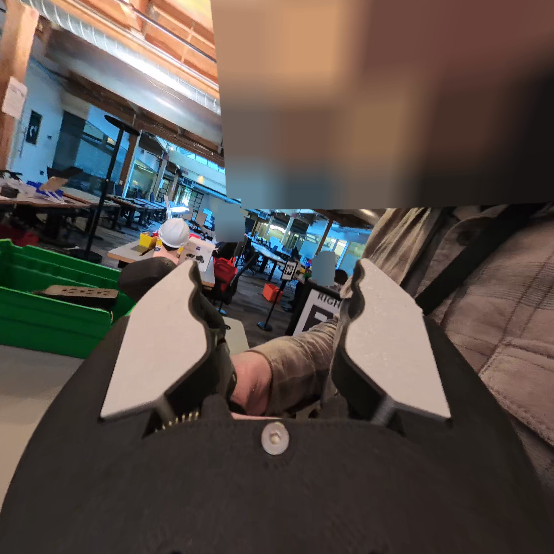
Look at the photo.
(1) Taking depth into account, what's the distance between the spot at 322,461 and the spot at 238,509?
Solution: About 0.7 inches
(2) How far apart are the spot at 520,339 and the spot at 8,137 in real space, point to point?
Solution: About 199.3 inches
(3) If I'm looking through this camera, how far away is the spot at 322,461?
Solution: About 1.8 inches
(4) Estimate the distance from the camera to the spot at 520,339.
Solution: About 4.8 inches
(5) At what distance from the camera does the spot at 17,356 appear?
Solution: About 14.1 inches
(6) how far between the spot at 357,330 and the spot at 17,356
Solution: About 20.5 inches
